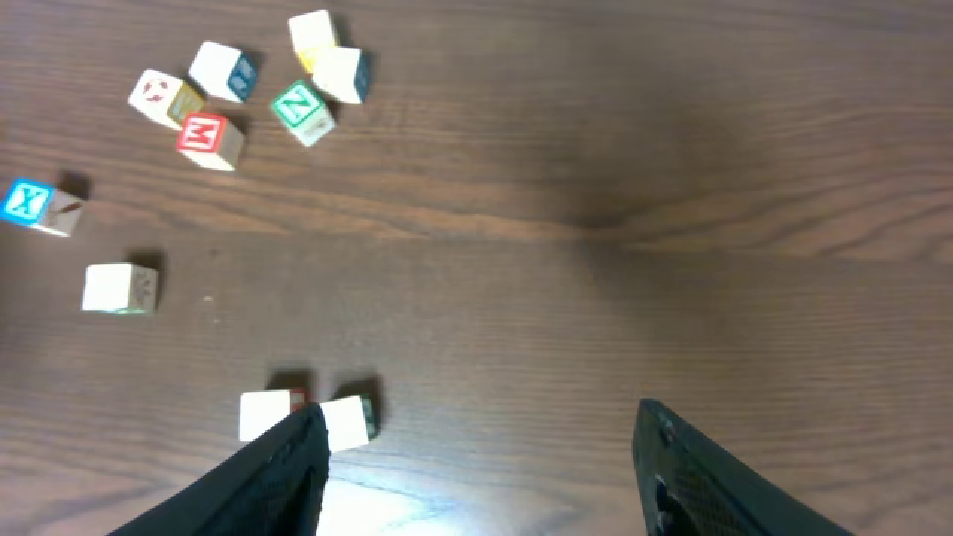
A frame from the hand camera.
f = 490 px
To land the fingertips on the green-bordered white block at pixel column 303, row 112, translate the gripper 0.125m left, 0.027m up and 0.292m forward.
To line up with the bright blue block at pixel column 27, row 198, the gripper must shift left.
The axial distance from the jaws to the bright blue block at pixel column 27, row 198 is 0.255m.
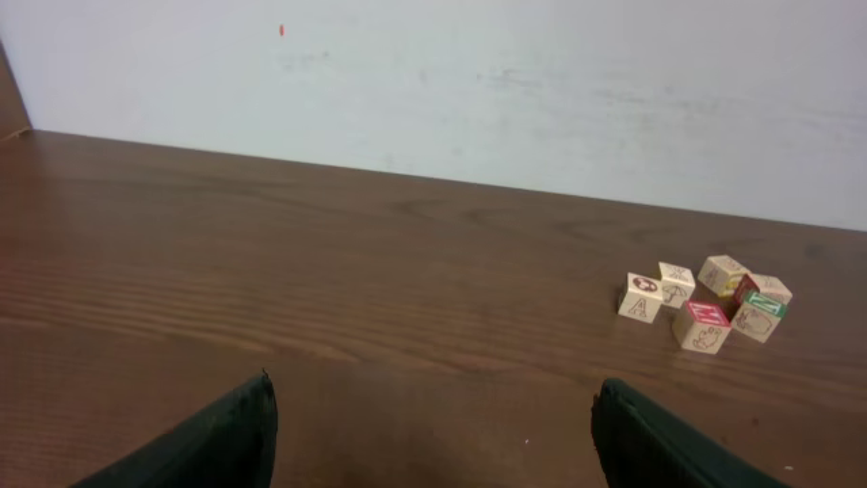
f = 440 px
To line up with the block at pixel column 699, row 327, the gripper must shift right.
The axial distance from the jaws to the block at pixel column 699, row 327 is 0.220m.
